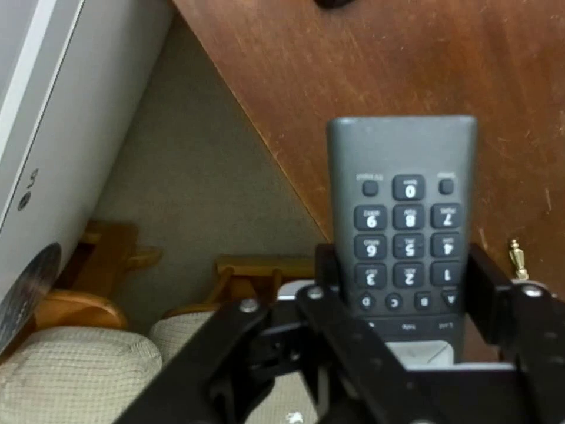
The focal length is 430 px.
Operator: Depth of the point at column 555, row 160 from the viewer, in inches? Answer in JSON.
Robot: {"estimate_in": 17.5}
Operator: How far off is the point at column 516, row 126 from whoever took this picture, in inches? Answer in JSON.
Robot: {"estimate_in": 16.6}
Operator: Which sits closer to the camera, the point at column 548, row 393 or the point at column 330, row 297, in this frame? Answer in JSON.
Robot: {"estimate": "point at column 548, row 393"}
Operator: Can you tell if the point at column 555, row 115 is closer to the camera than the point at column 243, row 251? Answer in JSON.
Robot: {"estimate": true}
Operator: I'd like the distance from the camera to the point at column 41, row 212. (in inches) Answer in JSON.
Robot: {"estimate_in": 15.4}
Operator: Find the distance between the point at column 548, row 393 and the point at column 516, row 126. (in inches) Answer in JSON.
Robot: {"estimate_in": 16.3}
